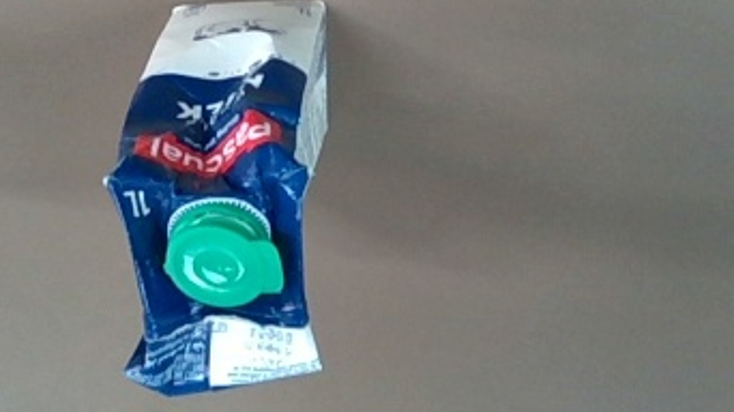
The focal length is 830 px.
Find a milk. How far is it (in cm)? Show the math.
Pixel: (224, 209)
Endpoints: (112, 197), (303, 197)
Apparent span = 303 - 112 = 191 px
Actual span ≈ 5.6 cm
Distance from the camera = focal length × actual span / apparent span = 830 × 5.6 / 191 = 24.3 cm
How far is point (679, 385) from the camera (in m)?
0.488
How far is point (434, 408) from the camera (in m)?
0.507
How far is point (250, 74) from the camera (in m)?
0.303
